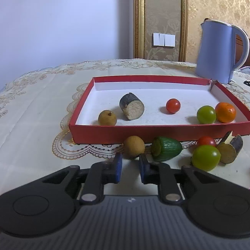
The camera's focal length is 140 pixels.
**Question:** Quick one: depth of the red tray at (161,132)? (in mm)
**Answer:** 172 mm

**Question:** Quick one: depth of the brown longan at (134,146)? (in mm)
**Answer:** 159 mm

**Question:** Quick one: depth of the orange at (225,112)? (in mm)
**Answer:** 206 mm

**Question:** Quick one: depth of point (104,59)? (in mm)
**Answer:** 867 mm

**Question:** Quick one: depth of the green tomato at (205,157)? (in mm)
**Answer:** 134 mm

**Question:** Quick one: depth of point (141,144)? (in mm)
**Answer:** 162 mm

